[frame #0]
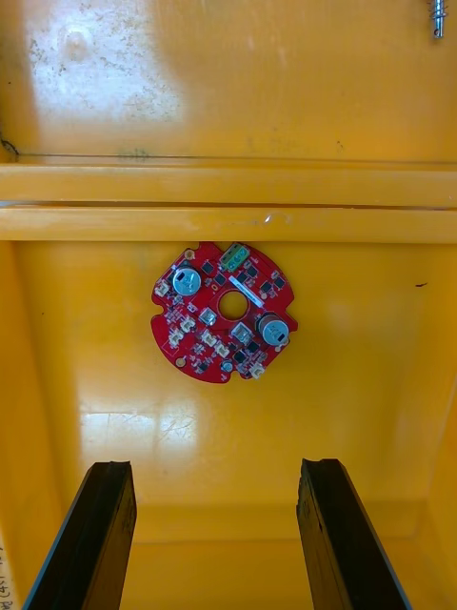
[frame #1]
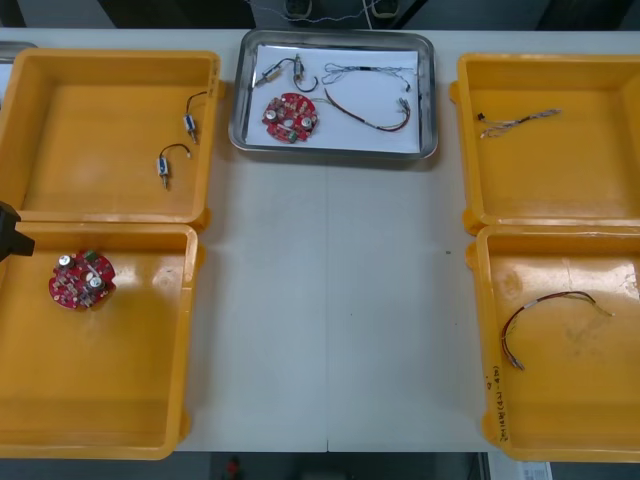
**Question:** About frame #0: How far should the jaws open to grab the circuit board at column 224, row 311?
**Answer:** 91 mm

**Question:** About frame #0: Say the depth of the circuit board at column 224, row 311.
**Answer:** 244 mm

